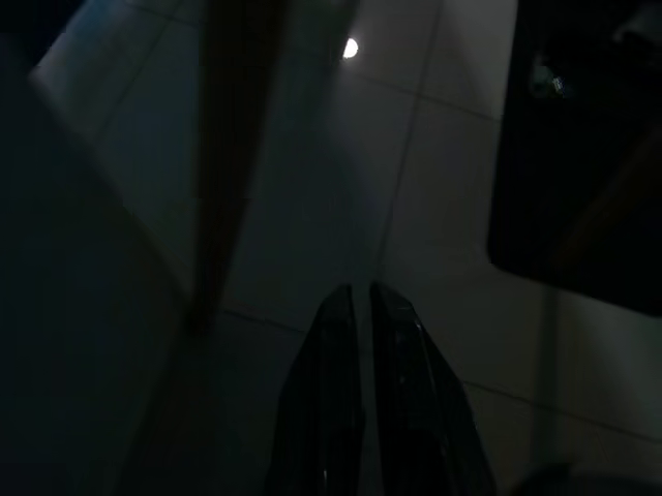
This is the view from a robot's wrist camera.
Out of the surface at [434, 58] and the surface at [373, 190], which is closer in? The surface at [373, 190], I think.
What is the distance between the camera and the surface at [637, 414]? Depth: 77.6 cm.
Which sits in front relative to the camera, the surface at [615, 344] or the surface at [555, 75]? That would be the surface at [615, 344].
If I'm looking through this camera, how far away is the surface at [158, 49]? The depth is 89.5 cm.
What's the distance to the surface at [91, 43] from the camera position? Maybe 87.3 cm.
